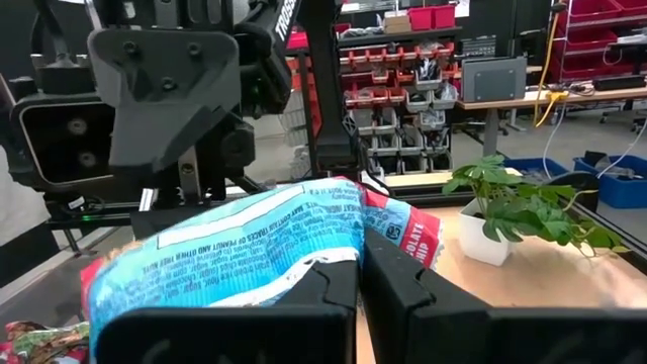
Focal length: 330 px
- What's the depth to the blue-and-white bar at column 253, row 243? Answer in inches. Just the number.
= 3.6
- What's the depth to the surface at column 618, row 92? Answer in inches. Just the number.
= 74.4
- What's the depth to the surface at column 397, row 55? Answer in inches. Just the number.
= 78.3
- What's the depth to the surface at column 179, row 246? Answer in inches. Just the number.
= 3.5
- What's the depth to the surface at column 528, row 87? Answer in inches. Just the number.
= 83.5
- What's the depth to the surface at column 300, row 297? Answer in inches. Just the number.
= 2.4
